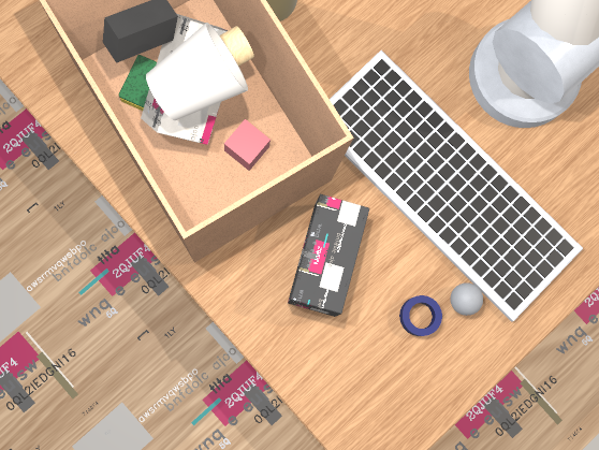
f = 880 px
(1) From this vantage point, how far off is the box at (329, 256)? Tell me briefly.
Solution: Depth: 1.028 m.
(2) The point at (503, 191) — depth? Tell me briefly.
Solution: That's 1.112 m.
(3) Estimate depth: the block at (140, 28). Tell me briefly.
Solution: Roughly 0.950 m.
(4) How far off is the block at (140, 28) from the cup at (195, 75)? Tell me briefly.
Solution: Somewhere around 0.109 m.
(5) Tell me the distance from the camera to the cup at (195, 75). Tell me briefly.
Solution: 0.890 m.
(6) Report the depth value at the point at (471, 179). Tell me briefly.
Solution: 1.115 m, roughly.
